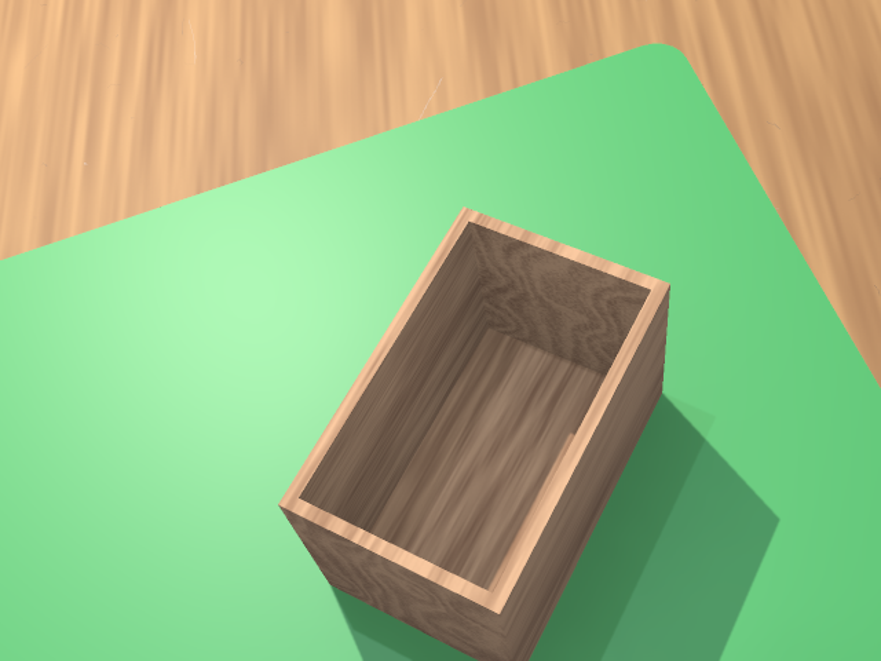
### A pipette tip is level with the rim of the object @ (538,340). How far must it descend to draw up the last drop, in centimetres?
5.2

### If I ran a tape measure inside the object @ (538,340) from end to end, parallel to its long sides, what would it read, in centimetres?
7.9

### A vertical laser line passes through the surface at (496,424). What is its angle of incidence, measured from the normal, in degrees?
0

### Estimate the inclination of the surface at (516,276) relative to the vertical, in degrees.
0

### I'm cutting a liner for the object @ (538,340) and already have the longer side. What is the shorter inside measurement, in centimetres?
4.7

